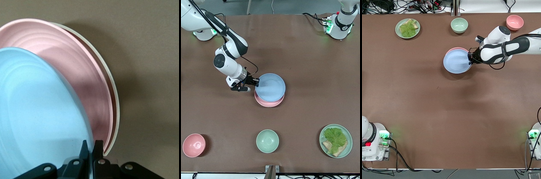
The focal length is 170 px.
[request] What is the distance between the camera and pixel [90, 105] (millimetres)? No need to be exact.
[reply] 206 millimeters.
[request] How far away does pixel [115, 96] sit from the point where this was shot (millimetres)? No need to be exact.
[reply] 188 millimeters.
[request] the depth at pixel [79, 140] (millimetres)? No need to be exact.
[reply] 194 millimeters.
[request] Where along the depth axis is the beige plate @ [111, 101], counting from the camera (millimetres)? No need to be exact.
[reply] 186 millimeters.
